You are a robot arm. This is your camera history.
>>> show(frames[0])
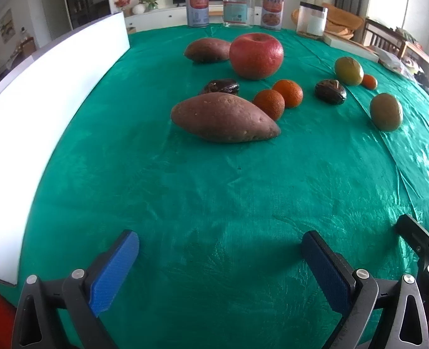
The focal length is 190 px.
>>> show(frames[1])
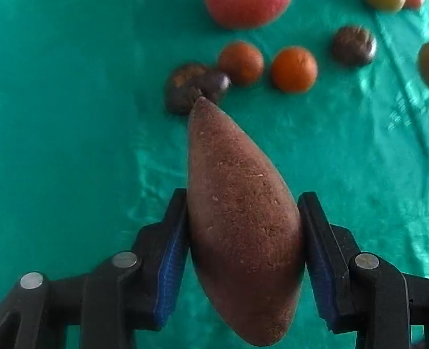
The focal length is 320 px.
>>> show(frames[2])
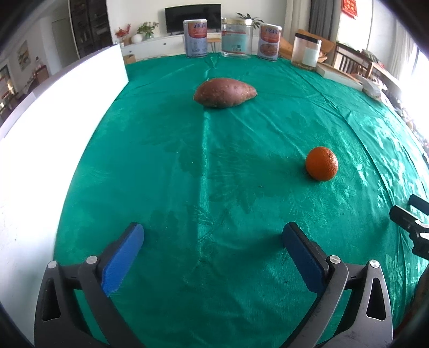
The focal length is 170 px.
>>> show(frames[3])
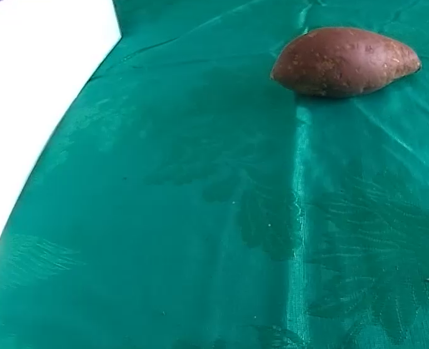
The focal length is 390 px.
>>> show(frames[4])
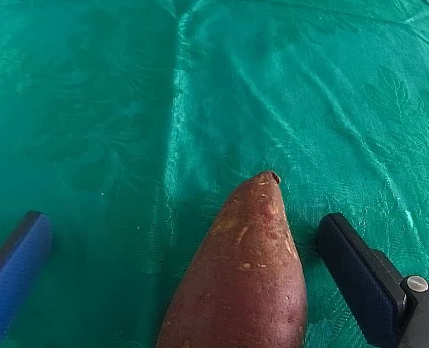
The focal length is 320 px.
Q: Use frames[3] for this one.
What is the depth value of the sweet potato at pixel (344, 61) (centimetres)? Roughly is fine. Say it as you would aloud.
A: eighteen centimetres
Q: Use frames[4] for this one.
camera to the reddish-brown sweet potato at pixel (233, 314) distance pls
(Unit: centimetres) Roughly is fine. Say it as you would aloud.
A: seven centimetres
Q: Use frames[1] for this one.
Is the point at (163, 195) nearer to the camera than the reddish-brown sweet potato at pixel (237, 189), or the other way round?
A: the reddish-brown sweet potato at pixel (237, 189)
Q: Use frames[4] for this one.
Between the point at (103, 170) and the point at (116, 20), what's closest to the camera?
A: the point at (103, 170)
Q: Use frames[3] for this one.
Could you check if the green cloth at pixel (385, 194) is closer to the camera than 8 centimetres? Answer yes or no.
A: no
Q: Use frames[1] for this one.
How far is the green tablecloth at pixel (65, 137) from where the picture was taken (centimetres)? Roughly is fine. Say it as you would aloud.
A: nineteen centimetres
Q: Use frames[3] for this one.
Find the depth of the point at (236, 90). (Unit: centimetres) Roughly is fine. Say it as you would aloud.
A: twenty-three centimetres
